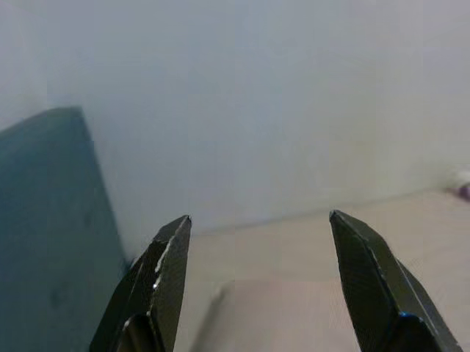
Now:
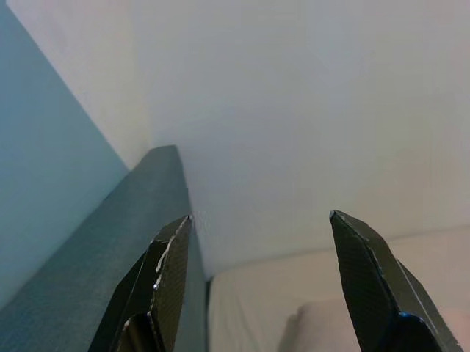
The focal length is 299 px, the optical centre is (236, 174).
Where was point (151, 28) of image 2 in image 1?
out of view
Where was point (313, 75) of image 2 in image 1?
[249, 31]
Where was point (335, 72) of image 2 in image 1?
[273, 29]
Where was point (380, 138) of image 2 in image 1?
[318, 107]
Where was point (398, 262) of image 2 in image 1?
on the gripper
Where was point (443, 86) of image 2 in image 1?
[383, 55]
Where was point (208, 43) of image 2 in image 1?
out of view
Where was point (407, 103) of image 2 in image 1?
[348, 70]
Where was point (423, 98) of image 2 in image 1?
[363, 67]
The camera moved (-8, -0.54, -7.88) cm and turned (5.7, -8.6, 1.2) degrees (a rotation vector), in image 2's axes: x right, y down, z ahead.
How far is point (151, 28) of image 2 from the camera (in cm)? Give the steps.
Same point in image 1: out of view, so can't triangulate
Depth ≈ 79.5 cm
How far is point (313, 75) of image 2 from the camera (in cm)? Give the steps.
Same point in image 1: (249, 31)
Lens distortion: small
Corrected for the turn = (249, 31) rotated by (-5.7, 8.6, -1.2) degrees = (290, 63)
Shift in x = 290 − 313 = -23 px
Pixels from centre = 290 − 236 = 54 px
Depth = (focal length × move right − pixels from centre × move ahead) / shift = (299 × (-8) − 54 × (-7.88)) / (-23) = (-2392 − (-425.52)) / (-23) = -1966.48 / (-23) = 85.5 cm
